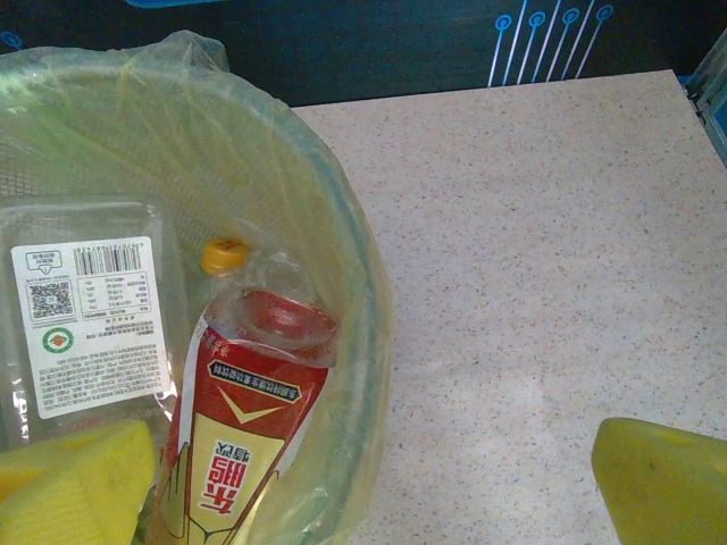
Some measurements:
[request] Give the horizontal offset in the image from the fingertips to the orange cap near (225,252). [centimeters] Reply in plain English.
[reply] That's 9.1 cm to the left.
[request] Question for the scene: gripper goes 9 cm ahead in its facing direction — is the orange cap near (225,252) still beyond it? Reply YES or NO.
[reply] YES
[request] Quick one: fingertip distance to the white barcode label near (89,298) in centimeters? Reply in plain English.
[reply] Approximately 19.4 cm.
